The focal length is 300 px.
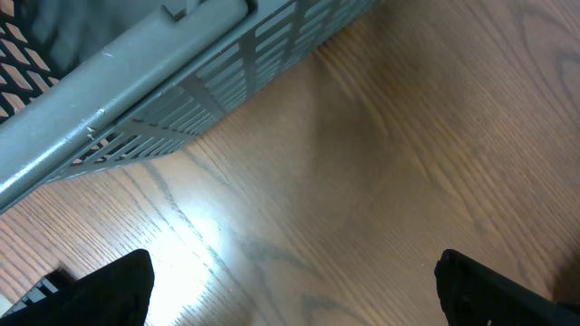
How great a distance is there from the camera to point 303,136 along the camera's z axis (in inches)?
14.42

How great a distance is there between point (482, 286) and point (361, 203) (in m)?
0.303

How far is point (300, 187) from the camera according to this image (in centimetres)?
36.5

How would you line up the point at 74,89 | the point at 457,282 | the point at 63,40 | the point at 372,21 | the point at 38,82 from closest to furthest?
the point at 457,282, the point at 74,89, the point at 38,82, the point at 63,40, the point at 372,21

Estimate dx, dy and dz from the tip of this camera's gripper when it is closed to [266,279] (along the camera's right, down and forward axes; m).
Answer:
(-0.030, 0.109, 0.265)

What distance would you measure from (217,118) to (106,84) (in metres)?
0.204

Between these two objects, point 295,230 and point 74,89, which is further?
point 295,230

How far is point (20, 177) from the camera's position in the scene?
0.105 m

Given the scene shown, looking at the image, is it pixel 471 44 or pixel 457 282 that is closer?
pixel 457 282

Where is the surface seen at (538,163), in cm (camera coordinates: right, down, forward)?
(33.1, 0.0, 39.0)

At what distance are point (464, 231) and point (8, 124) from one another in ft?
1.442

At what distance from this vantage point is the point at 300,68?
1.206 ft

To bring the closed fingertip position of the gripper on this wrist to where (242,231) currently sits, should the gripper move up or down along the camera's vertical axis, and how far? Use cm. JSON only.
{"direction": "down", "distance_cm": 4.9}

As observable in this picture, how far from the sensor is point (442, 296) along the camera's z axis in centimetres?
9.0

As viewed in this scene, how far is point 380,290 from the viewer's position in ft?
1.217

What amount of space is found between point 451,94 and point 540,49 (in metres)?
0.142

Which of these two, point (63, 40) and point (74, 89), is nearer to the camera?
point (74, 89)

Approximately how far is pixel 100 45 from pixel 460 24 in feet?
1.462

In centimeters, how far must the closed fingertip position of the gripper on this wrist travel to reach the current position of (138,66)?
8.9

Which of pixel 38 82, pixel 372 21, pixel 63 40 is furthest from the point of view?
pixel 372 21

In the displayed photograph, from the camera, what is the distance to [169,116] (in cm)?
17.4

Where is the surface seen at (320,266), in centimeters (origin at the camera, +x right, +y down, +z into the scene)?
(3.5, 12.8, 36.6)

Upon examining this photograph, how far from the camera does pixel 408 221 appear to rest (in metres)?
0.375

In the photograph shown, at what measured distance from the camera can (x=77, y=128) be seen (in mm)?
105

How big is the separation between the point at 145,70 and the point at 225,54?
45mm

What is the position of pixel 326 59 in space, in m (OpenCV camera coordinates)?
(0.044, -0.132, 0.371)

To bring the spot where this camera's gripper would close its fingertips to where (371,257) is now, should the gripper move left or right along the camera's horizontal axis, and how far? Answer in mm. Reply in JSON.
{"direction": "right", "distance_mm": 101}
